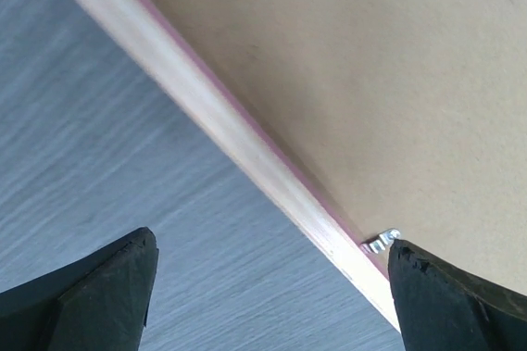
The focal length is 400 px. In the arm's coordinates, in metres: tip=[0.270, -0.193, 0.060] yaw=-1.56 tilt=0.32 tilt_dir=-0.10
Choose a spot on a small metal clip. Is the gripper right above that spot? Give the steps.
Small metal clip: pixel (378, 244)
Where the gripper would land: (271, 201)
Gap right in the image ≈ 0.055 m
Gap up in the image ≈ -0.034 m
Image right, in the arm's axes = (cos(yaw), sin(yaw)) = (cos(-1.56), sin(-1.56)) = (0.011, -1.000)
Image up, in the arm's axes = (-sin(yaw), cos(yaw)) = (1.000, 0.011)
Move = gap right × image right + gap up × image up = 0.055 × (0.011, -1.000) + (-0.034) × (1.000, 0.011) = (-0.033, -0.055) m
Target = tip + move = (0.270, -0.193) + (-0.033, -0.055) = (0.237, -0.248) m
Length of the move = √((-0.033)² + (-0.055)²) = 0.064 m
Lined up (within 0.02 m)? 0.064 ≥ 0.02, so no
